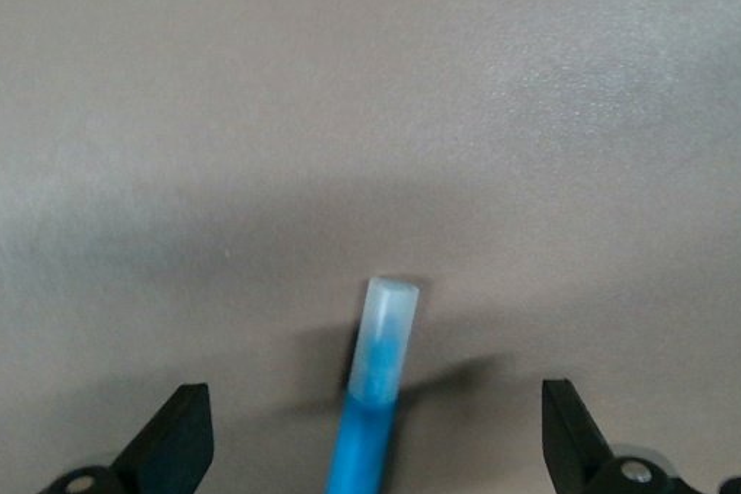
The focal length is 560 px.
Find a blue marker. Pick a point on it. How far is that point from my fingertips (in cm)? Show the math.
Where the fingertips would meet: at (377, 391), depth ≈ 16.4 cm
Blue marker: at (361, 449), depth ≈ 17.0 cm
Forward = object depth − fingertip depth = 17.0 − 16.4 = 0.6 cm
Right of the fingertips ≈ -0.6 cm
Down from the fingertips ≈ 2.0 cm
Total distance = √(forward² + right² + down²) = √(0.6² + (-0.6)² + 2.0²) = 2.2 cm
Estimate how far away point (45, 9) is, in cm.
17.5
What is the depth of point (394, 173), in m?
0.178
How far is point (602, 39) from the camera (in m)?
0.177
